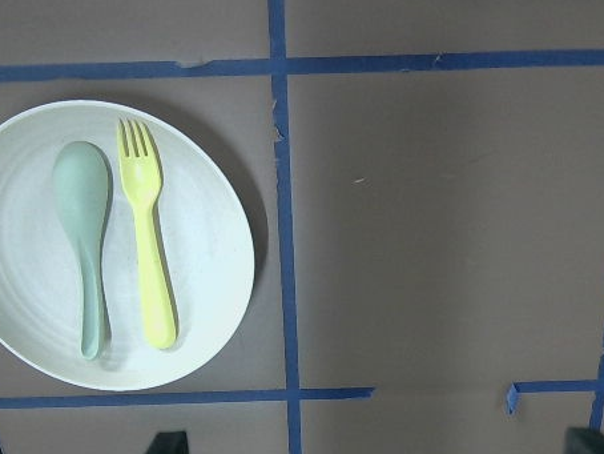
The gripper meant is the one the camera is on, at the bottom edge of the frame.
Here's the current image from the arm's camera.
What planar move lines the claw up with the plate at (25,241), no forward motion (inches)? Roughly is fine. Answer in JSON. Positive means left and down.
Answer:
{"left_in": 9, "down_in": -1}
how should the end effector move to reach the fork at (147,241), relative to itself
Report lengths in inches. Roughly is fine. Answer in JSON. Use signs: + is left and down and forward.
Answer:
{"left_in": 6, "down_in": -1, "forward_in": 11}
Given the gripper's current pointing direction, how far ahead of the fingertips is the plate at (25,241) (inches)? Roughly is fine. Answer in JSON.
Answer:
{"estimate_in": 11}
